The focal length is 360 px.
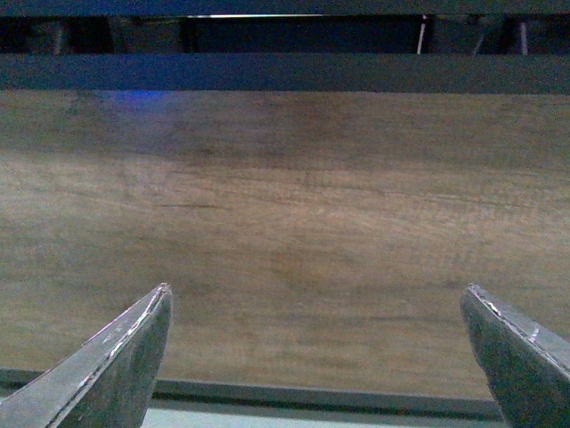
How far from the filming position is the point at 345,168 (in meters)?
0.35

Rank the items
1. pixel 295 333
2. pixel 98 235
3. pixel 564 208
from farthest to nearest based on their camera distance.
pixel 295 333
pixel 98 235
pixel 564 208

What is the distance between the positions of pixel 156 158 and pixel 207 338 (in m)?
0.26

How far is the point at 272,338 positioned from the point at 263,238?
0.16 metres

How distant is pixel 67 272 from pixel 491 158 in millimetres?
497

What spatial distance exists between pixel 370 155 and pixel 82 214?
0.32 m

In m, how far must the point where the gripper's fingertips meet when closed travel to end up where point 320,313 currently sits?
0.36

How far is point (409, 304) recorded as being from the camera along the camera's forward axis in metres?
0.42

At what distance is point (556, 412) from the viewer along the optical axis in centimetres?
7.0

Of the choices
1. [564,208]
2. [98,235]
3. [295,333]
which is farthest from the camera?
[295,333]

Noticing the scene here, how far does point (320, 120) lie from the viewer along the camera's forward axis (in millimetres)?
328

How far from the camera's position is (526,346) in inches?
3.01

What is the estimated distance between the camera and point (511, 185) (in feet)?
1.12

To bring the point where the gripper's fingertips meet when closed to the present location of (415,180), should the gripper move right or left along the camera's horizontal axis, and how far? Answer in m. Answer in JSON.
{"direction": "right", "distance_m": 0.120}

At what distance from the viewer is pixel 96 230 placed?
0.41 metres

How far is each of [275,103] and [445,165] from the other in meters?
0.17

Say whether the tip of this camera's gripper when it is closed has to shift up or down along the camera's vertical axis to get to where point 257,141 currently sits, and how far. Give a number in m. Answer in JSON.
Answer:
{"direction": "up", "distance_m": 0.097}

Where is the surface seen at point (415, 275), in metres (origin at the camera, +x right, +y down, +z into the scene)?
(0.149, 0.065, 0.404)

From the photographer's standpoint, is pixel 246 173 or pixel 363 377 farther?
pixel 363 377

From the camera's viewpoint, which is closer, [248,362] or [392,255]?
[392,255]

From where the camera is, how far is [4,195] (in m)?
0.40

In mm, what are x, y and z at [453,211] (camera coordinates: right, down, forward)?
(173, -7, 361)

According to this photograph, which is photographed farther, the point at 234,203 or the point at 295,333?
the point at 295,333

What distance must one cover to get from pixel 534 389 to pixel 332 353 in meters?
0.43

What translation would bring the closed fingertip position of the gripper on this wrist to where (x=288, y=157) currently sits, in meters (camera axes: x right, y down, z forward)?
(-0.005, -0.082, 0.247)

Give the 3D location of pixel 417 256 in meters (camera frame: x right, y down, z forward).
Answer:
(0.146, 0.042, 0.391)
